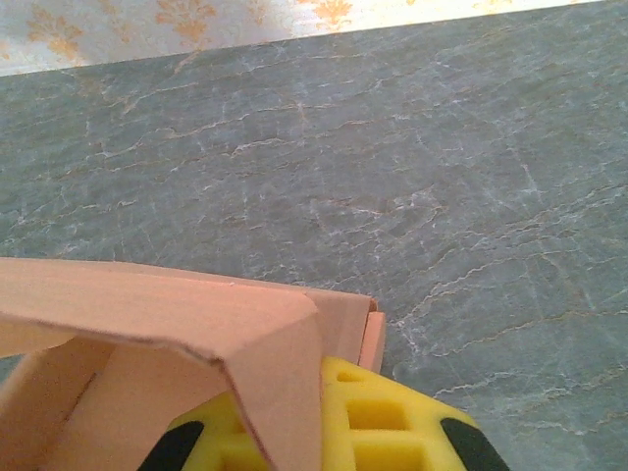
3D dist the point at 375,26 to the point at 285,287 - 28.2 cm
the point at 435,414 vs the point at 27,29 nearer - the point at 435,414
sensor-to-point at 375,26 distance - 36.6 cm
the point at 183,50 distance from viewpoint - 39.7 cm
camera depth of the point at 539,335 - 18.6 cm
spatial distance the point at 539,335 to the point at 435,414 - 15.1 cm
